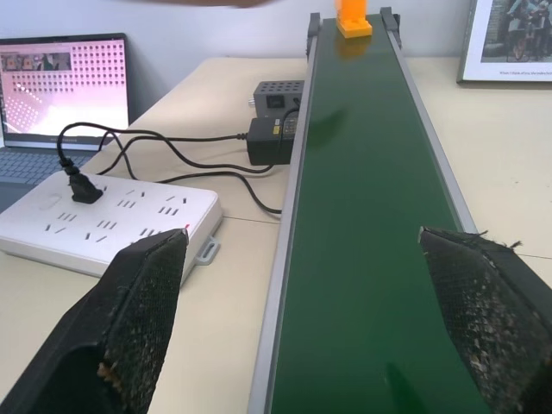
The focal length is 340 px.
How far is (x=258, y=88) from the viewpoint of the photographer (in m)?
0.44

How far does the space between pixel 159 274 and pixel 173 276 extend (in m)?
0.01

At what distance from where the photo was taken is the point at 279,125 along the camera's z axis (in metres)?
0.37

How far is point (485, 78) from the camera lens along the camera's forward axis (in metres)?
0.45

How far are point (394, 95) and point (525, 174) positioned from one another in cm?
14.4

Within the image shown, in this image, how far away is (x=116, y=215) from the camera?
0.28 m

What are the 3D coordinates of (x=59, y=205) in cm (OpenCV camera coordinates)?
(-19.1, -0.2, 29.6)

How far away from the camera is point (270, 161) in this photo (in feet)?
1.19

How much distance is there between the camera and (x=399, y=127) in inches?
10.15

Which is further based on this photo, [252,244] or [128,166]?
[128,166]

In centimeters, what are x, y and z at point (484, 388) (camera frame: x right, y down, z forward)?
(4.4, 3.8, 7.1)

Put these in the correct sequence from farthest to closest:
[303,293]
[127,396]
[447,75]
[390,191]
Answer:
[447,75]
[390,191]
[303,293]
[127,396]

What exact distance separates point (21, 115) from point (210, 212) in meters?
1.00

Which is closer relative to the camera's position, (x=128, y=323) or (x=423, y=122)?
(x=128, y=323)

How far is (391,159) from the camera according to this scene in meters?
0.23

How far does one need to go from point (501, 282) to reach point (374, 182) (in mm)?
152

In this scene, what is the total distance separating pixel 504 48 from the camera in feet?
1.42

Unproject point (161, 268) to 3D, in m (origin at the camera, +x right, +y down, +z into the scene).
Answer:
(-0.027, 0.014, 0.081)

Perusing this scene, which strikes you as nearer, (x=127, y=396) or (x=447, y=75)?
(x=127, y=396)

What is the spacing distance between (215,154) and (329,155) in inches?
7.59

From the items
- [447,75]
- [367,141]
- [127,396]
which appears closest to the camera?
[127,396]

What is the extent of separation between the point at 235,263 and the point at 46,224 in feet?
0.53

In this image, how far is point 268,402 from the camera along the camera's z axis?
0.13 meters
